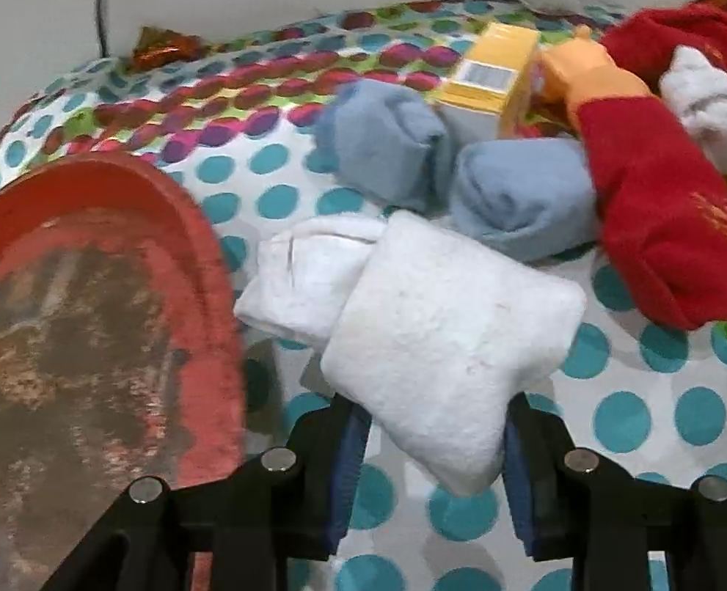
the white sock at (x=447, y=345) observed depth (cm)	9.0
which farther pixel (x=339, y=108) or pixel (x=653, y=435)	pixel (x=339, y=108)
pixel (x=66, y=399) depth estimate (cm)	18.9
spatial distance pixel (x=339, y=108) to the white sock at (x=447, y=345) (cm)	14.8
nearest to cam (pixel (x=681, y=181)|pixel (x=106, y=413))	pixel (x=681, y=181)
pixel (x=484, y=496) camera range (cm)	14.4
